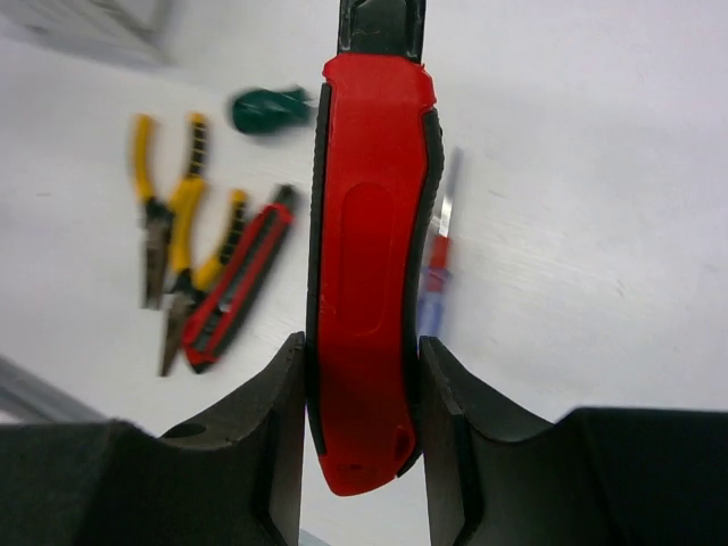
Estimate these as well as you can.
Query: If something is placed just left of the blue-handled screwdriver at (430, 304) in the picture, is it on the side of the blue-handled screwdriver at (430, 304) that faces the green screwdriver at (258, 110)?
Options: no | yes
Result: yes
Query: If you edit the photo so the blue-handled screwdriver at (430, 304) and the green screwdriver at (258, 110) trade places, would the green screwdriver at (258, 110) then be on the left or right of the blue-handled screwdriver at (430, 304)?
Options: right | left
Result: right
